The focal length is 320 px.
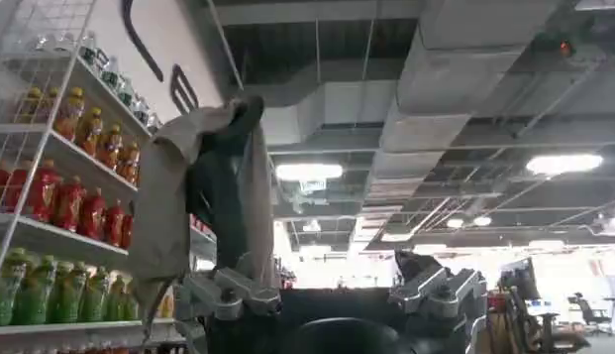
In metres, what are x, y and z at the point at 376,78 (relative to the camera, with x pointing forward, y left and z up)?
(0.562, -0.121, 0.171)

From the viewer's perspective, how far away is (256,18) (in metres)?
0.441

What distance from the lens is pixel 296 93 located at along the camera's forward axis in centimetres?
58.8

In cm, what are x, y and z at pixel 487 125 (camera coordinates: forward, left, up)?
(67.4, -38.0, 10.8)

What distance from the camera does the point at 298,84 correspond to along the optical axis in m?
0.593

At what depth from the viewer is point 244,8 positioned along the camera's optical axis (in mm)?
430

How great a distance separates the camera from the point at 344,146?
731 millimetres

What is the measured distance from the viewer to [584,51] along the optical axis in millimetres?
417

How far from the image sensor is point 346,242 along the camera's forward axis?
3.380 feet

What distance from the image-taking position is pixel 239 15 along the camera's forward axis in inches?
17.30

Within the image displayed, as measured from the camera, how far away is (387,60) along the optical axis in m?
0.571
